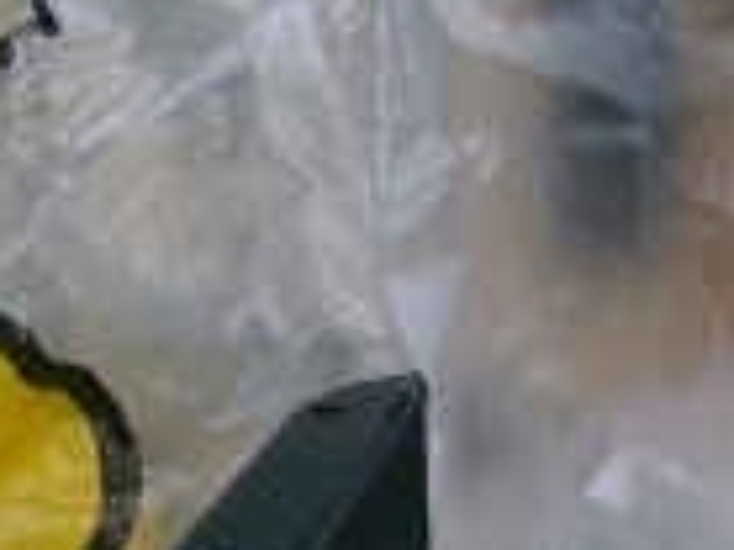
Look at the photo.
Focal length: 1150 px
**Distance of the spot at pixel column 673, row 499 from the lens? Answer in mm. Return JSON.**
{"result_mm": 200}

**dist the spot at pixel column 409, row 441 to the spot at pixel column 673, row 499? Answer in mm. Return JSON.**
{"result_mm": 118}

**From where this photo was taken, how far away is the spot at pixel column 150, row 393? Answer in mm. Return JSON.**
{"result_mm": 215}

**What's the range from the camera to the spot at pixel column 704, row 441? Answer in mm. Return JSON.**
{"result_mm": 208}

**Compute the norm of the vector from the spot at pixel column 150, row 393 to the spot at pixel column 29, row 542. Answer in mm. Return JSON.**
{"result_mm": 33}

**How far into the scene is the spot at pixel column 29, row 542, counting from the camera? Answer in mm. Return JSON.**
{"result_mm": 194}

